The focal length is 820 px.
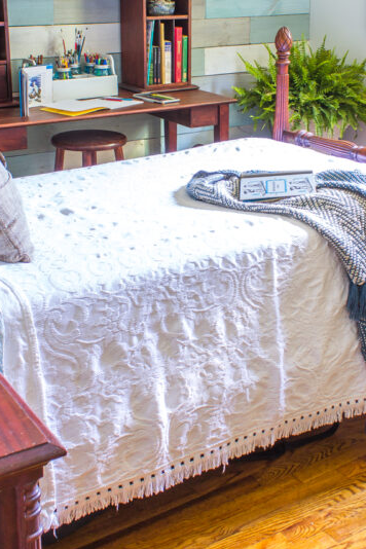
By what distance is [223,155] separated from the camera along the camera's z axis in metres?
2.85

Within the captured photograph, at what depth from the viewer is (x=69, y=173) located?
265cm

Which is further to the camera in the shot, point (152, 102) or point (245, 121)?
point (245, 121)

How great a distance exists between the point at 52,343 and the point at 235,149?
1.35m

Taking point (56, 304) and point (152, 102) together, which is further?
point (152, 102)

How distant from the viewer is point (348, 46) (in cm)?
433

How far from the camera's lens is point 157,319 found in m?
1.94

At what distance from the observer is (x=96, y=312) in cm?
186

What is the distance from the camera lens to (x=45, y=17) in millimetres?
3689

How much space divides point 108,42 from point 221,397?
234 cm

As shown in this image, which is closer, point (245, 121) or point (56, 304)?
point (56, 304)

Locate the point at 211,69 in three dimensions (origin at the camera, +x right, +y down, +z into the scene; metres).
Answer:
(0.15, -1.08, 4.24)

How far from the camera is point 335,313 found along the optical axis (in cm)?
222

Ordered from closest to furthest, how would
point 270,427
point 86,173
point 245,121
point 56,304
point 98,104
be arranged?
1. point 56,304
2. point 270,427
3. point 86,173
4. point 98,104
5. point 245,121

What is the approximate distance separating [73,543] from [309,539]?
587 mm

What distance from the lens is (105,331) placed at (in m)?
1.88

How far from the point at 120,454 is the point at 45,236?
57 centimetres

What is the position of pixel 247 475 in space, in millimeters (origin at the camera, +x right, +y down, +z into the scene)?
(181, 558, 2357)

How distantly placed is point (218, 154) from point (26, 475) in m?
1.86

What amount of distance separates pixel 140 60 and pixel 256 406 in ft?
7.02

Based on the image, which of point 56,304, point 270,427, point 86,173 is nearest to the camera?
point 56,304

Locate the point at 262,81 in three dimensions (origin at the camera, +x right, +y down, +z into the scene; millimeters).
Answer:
(412, -996, 4145)

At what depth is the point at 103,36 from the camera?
387 centimetres
